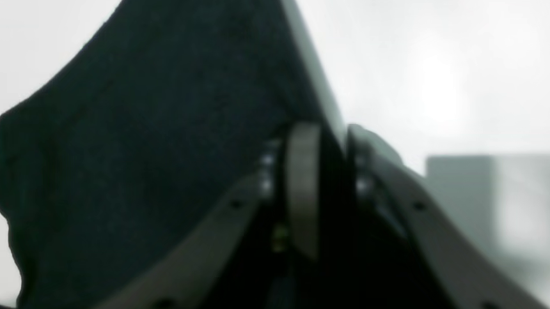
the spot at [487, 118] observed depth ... 10.1 cm
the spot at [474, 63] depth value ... 10.2 cm
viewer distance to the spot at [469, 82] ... 10.3 cm
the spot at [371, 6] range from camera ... 11.7 cm
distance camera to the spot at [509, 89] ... 9.8 cm
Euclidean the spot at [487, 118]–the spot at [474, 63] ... 1.7 cm
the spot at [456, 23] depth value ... 10.4 cm
